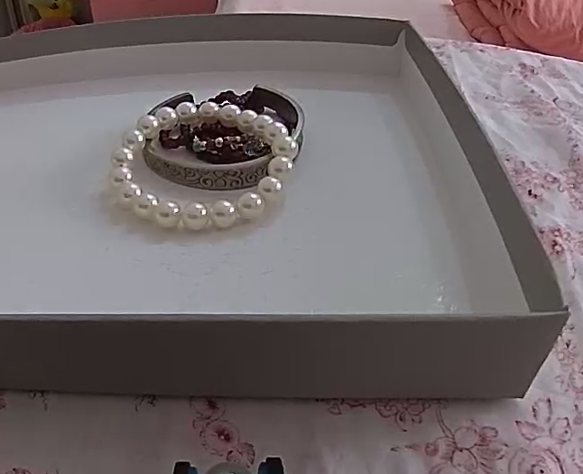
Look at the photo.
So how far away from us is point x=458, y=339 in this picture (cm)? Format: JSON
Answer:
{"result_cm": 12.1}
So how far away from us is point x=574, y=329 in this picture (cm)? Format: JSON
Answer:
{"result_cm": 16.3}
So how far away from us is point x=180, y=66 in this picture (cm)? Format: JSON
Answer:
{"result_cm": 28.1}
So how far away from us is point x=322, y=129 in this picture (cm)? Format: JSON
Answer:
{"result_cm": 24.3}
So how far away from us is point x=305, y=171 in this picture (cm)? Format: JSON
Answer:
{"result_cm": 21.8}
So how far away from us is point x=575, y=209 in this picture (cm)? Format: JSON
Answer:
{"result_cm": 21.4}
